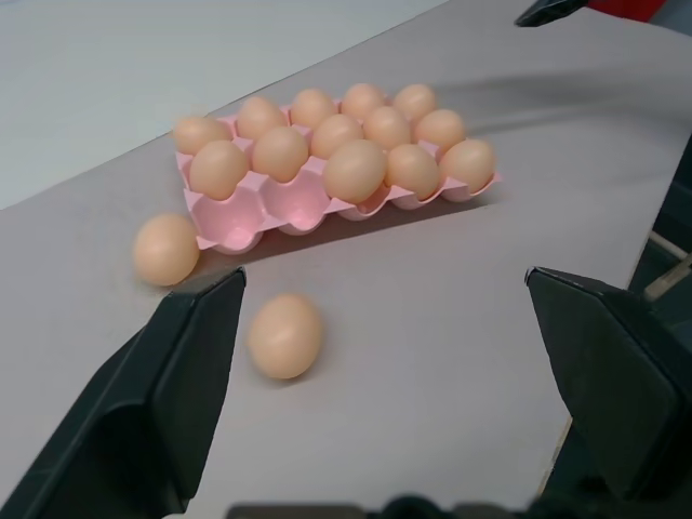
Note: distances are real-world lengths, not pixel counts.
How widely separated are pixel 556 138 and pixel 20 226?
0.46 m

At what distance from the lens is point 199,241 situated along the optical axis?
25.5 centimetres

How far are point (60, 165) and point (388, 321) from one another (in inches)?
11.53

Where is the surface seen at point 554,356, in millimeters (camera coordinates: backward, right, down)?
(-90, 45, 20)

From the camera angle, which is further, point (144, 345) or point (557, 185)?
point (557, 185)

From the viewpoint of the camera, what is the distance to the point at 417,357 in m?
0.24

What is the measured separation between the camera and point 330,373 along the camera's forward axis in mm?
235

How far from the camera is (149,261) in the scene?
24.6 centimetres

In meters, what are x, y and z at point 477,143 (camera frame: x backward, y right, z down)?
(-0.317, 0.099, -0.089)

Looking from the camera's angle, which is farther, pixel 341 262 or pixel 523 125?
pixel 523 125

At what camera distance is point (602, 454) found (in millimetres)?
73

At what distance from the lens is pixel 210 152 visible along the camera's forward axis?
0.29 m

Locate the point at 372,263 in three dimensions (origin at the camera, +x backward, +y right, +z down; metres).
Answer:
(-0.290, 0.019, 0.001)

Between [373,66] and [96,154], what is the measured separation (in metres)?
0.31

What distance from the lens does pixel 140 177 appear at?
0.34 metres

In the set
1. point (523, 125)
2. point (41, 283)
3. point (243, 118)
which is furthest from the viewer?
point (523, 125)

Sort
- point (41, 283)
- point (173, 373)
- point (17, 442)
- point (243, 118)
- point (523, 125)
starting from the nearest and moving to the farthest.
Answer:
1. point (173, 373)
2. point (17, 442)
3. point (41, 283)
4. point (243, 118)
5. point (523, 125)

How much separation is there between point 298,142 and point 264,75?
0.21 metres

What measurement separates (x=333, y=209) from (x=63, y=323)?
0.571 ft

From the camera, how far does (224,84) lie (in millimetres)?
444

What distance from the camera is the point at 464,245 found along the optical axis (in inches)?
12.07

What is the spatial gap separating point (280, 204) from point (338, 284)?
71 mm

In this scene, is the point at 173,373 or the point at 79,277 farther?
the point at 79,277
